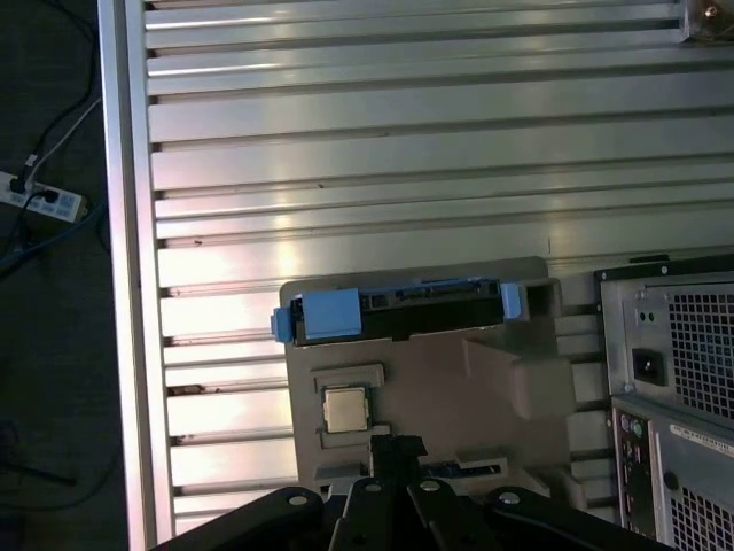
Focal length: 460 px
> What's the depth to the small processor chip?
34.7 cm
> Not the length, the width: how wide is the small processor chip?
3.5 cm
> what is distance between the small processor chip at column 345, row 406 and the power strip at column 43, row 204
121.7 cm
